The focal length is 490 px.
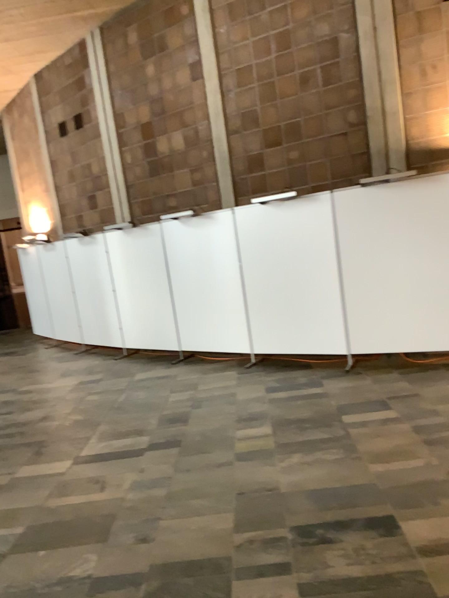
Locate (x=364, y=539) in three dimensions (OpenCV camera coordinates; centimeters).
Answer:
(73, 128, 256)

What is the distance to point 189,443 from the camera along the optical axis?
3.98 m

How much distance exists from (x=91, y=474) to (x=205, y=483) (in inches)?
37.8

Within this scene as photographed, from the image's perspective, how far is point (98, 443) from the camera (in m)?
4.25

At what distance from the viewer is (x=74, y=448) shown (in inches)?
166

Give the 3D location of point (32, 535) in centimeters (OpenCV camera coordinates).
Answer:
(-117, 149, 302)

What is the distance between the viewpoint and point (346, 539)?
8.47ft

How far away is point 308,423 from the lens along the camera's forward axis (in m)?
4.08

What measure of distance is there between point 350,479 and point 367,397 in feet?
4.69

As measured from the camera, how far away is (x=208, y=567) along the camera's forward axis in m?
2.49

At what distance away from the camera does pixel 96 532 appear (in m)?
2.94

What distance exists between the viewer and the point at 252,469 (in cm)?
343

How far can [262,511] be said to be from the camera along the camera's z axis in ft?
9.56

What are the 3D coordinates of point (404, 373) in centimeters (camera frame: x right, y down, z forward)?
(182, 82, 496)
